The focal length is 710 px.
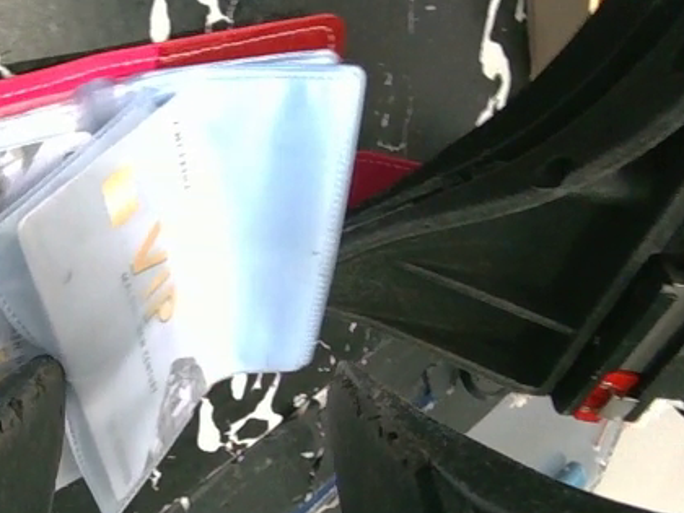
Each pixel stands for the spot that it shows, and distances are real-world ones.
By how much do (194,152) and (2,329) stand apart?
0.192 ft

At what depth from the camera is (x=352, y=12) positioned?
200 mm

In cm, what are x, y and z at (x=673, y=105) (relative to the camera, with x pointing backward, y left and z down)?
(-15.1, -6.2, -2.9)

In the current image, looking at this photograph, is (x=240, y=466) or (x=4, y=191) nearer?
(x=4, y=191)

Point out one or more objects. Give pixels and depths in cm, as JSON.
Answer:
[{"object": "whitish credit card", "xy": [122, 320], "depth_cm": 15.3}]

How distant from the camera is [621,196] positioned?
0.551ft

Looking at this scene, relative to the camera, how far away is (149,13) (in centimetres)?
14.7

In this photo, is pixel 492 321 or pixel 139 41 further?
pixel 492 321

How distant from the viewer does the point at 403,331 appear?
20.2 centimetres

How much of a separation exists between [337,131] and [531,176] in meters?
0.044

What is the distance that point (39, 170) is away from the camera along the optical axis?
5.05 inches

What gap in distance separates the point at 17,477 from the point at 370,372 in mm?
215

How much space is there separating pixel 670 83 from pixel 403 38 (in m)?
0.091

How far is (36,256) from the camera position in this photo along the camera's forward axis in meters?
0.124

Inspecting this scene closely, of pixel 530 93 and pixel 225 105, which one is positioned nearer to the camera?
pixel 225 105

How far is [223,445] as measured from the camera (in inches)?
9.34

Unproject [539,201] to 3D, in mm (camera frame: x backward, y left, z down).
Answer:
(-167, -42, -12)

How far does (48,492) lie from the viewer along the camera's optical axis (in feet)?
0.401
